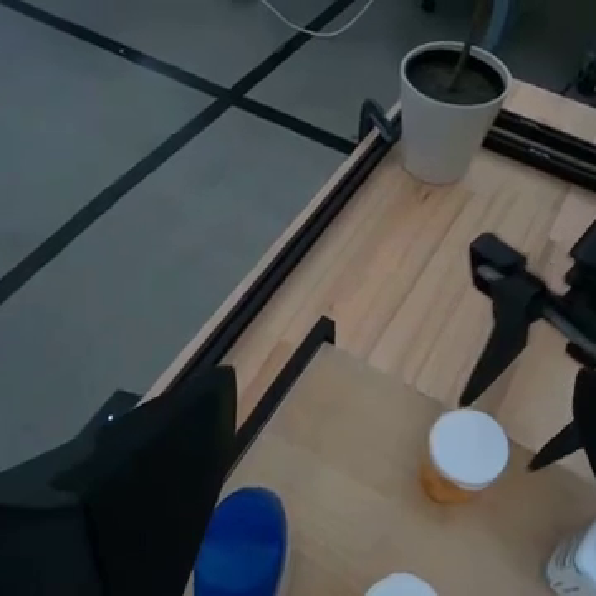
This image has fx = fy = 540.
Does the width of the white cap near (469, 439) exceed 30 mm?
Yes

Camera-to-white cap near (469, 439) range? Roughly is fine.
I'd estimate 311 mm.

